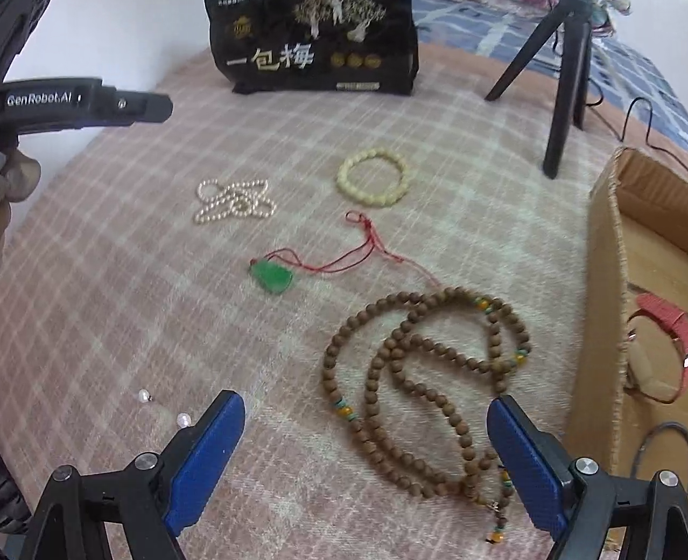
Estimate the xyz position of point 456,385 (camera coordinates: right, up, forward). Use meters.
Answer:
(0.059, -0.055, 0.161)

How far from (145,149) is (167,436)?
0.321 m

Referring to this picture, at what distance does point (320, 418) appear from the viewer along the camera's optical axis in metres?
0.160

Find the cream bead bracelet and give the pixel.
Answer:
(373, 177)

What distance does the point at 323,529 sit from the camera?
0.129 metres

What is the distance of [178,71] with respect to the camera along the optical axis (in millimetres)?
452

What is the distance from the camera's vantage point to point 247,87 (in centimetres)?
35.3

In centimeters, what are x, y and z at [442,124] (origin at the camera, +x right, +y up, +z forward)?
(9.2, 14.9, 28.1)

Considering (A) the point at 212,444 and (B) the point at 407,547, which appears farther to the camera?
(B) the point at 407,547

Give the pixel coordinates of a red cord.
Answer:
[369,238]

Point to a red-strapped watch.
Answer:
(667, 326)

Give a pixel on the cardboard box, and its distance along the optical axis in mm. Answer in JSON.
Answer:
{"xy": [602, 262], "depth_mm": 152}

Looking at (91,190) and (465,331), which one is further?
(91,190)

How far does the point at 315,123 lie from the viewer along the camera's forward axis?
0.295 meters

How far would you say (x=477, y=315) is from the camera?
0.588 ft

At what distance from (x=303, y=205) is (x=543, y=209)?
183mm

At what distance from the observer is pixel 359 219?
0.730 feet

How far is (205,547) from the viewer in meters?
0.125

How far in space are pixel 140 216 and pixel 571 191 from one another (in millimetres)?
381

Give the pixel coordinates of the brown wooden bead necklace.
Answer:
(422, 391)

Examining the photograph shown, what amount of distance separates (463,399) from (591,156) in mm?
290

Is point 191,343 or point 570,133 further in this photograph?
point 570,133
